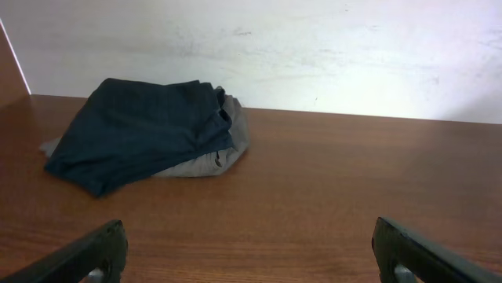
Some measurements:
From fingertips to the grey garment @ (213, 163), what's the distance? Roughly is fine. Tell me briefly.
Roughly 28 centimetres.
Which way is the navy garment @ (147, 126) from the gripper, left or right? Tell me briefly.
Left, no doubt.
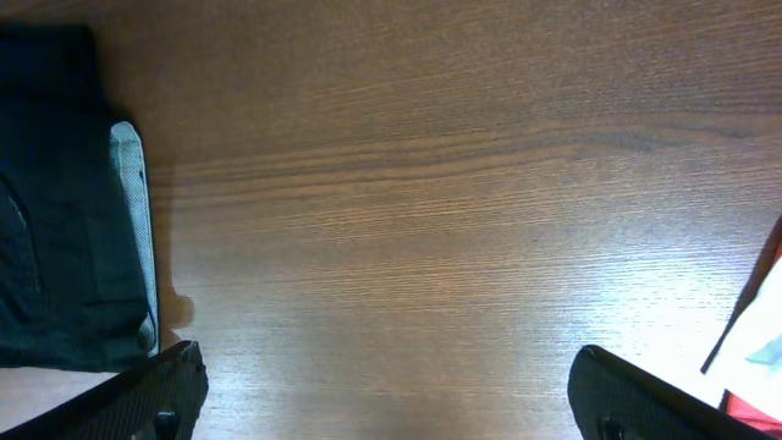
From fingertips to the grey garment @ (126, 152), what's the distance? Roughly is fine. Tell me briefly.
Roughly 33 centimetres.
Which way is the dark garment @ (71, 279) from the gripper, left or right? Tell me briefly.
Left, no doubt.
